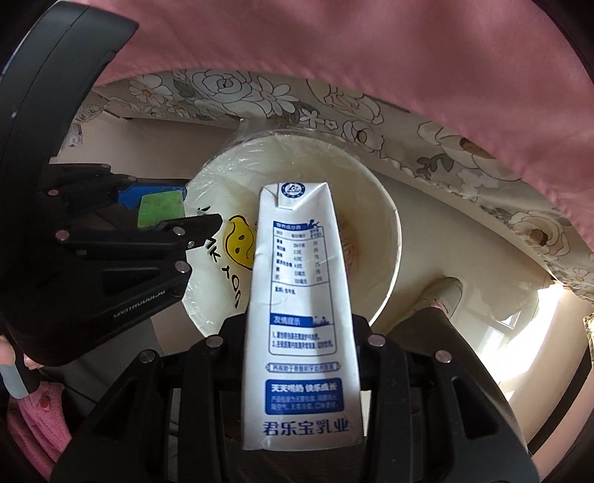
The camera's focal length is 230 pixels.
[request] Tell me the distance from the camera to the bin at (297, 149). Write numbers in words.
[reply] Twenty-three centimetres
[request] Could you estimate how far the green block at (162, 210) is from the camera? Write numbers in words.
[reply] Twelve centimetres
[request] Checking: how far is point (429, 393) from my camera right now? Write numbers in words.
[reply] Six centimetres
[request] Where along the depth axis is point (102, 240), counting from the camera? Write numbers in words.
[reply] Seven centimetres
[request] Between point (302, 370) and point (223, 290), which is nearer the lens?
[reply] Point (302, 370)
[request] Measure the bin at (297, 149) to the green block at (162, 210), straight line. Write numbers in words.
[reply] Sixteen centimetres
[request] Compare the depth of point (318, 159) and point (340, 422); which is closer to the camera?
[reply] Point (340, 422)
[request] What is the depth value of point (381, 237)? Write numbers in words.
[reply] Twenty-four centimetres
